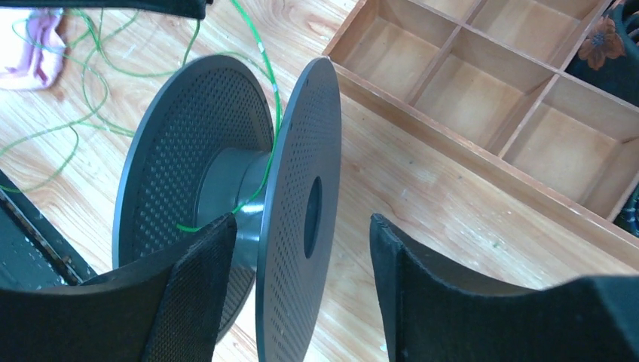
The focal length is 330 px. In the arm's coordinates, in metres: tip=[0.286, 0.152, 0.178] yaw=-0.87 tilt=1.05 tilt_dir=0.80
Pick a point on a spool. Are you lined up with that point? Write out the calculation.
Spool: pixel (200, 148)
Going straight down, the gripper lands at: (303, 221)
Error right in the picture ≈ -0.061 m
Error up in the picture ≈ 0.041 m
Picture right, in the arm's axes = (cos(yaw), sin(yaw)) = (cos(-0.87), sin(-0.87)) = (0.645, -0.764)
Picture up, in the arm's axes = (-sin(yaw), cos(yaw)) = (0.764, 0.645)
Move = error right × picture right + error up × picture up = -0.061 × (0.645, -0.764) + 0.041 × (0.764, 0.645) = (-0.008, 0.073) m
Target = tip + move = (0.286, 0.152) + (-0.008, 0.073) = (0.278, 0.225) m
Length of the move = √((-0.008)² + 0.073²) = 0.073 m
Lined up (within 0.02 m)? 0.073 ≥ 0.02, so no
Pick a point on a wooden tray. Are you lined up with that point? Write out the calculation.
Wooden tray: pixel (451, 65)
Going straight down, the gripper lands at: (303, 221)
Error right in the picture ≈ 0.112 m
Error up in the picture ≈ 0.156 m
Picture right, in the arm's axes = (cos(yaw), sin(yaw)) = (cos(-0.87), sin(-0.87)) = (0.645, -0.764)
Picture up, in the arm's axes = (-sin(yaw), cos(yaw)) = (0.764, 0.645)
Move = error right × picture right + error up × picture up = 0.112 × (0.645, -0.764) + 0.156 × (0.764, 0.645) = (0.191, 0.015) m
Target = tip + move = (0.286, 0.152) + (0.191, 0.015) = (0.477, 0.167) m
Length of the move = √(0.191² + 0.015²) = 0.192 m
Lined up (within 0.02 m)? 0.192 ≥ 0.02, so no
